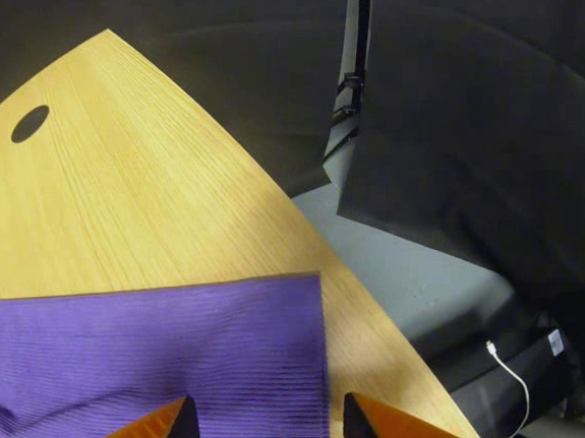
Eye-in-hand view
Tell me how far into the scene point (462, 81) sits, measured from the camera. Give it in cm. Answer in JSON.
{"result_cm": 40.0}
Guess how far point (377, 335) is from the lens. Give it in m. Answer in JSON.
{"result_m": 0.143}
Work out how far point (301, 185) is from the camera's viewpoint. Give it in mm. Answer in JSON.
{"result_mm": 1027}
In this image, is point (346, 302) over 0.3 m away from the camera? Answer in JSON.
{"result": false}
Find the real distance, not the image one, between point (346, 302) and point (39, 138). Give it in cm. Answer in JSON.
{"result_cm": 30.8}
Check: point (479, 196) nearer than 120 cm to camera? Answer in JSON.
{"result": true}
